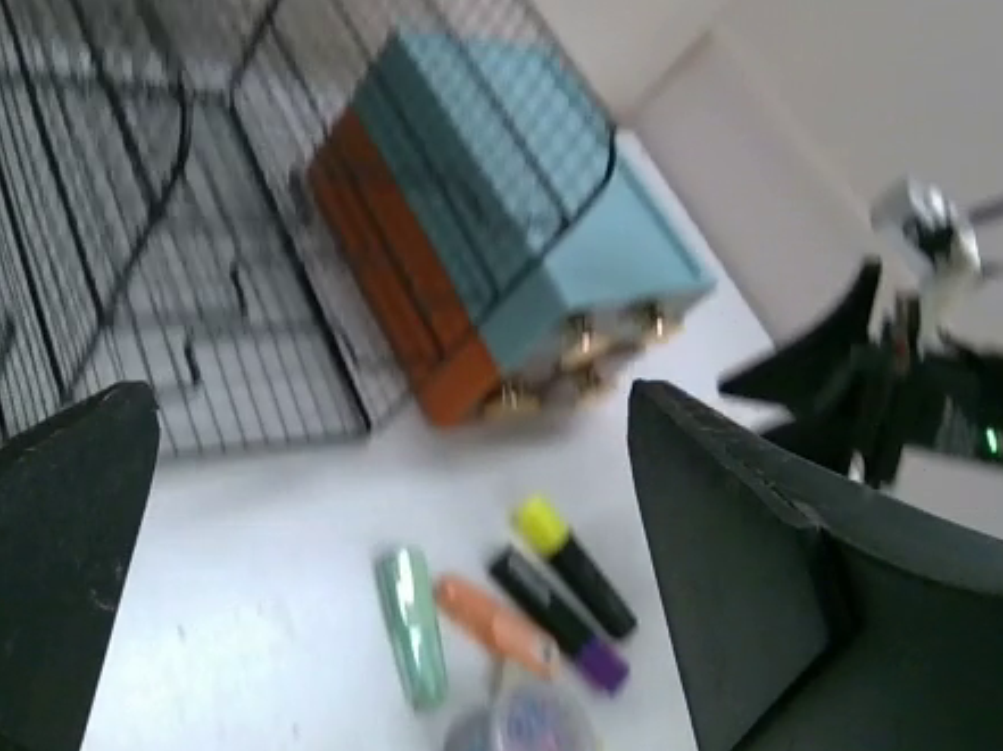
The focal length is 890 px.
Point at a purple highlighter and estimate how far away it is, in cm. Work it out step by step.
Location: (599, 663)
Edges: (498, 555), (620, 684)
Apparent span = sqrt((620 - 498)**2 + (684 - 555)**2) = 178 px
Actual span ~ 10.5 cm
Distance = focal length * actual span / apparent span = 890 * 10.5 / 178 = 52.5 cm
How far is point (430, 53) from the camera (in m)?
0.589
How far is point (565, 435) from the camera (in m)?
0.662
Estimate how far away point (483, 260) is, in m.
0.546
